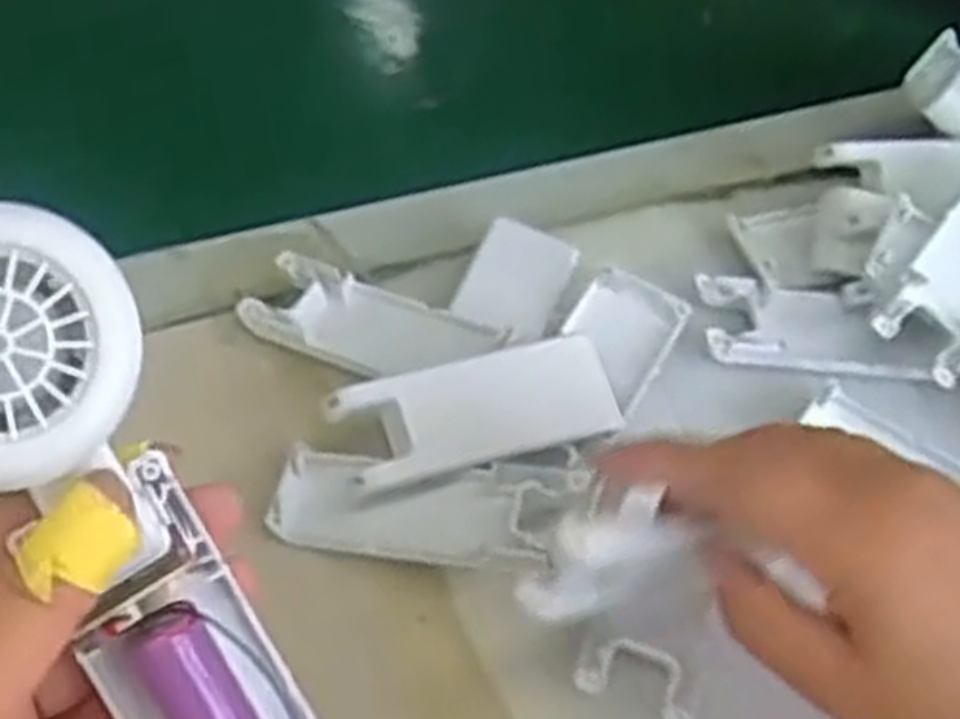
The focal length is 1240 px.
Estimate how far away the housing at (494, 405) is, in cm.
44.8
